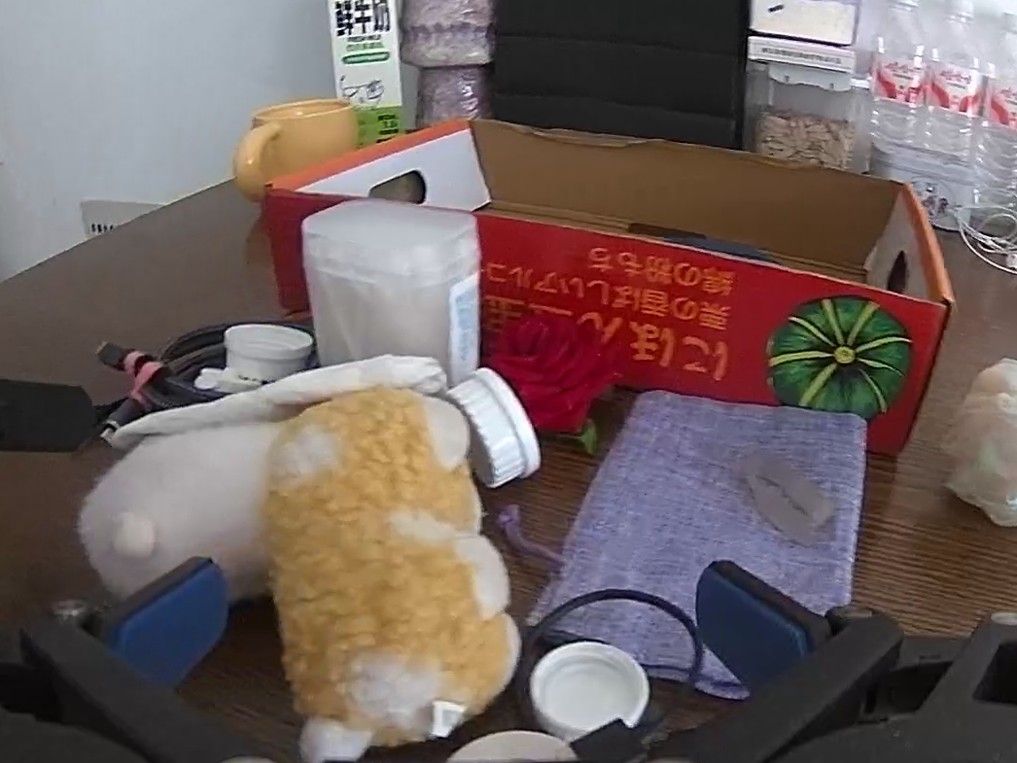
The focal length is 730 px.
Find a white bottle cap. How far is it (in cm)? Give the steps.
Position in the image: (508, 449)
Edge pixels: (476, 370), (514, 480)
Size in the image = sqrt((514 - 476)**2 + (480 - 370)**2) = 116 px
Physical size ~ 3.9 cm
Distance = focal length * physical size / size in the image = 730 * 3.9 / 116 = 24.5 cm
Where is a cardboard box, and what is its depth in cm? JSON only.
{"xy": [863, 257], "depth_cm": 42.8}
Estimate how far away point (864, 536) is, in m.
0.227
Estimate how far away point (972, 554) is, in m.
0.213
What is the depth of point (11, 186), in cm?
141.0
